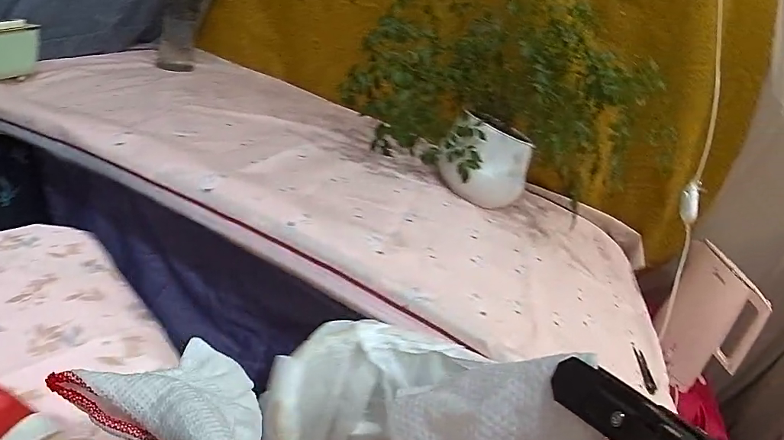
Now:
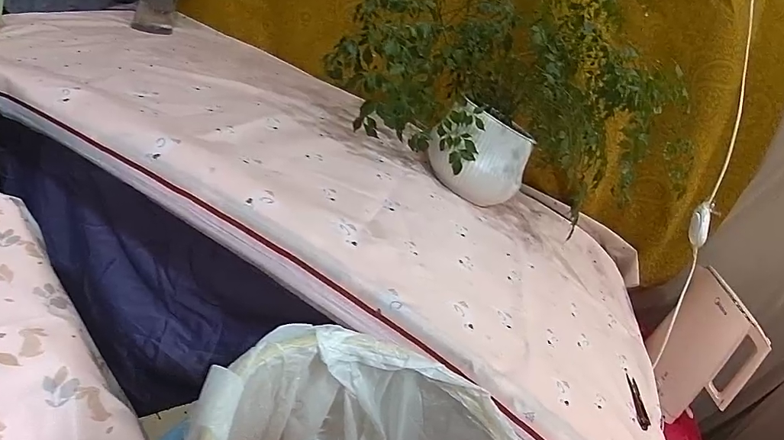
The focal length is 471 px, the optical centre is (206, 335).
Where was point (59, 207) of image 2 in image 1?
[111, 239]
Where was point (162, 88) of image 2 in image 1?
[198, 127]
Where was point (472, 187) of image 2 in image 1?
[481, 192]
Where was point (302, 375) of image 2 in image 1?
[347, 362]
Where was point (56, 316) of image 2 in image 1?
[148, 327]
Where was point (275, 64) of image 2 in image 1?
[292, 92]
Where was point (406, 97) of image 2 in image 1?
[414, 117]
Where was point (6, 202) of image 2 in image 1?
[83, 236]
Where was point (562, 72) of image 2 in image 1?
[550, 79]
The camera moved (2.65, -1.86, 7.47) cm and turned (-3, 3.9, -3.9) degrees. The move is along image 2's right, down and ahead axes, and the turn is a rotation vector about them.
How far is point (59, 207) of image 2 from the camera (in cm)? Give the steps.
Same point in image 1: (111, 239)
Lens distortion: too large to triangulate
Depth by eye ≈ 71.3 cm
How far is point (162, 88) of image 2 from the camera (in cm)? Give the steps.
Same point in image 1: (198, 127)
Lens distortion: too large to triangulate
Depth by eye ≈ 58.0 cm
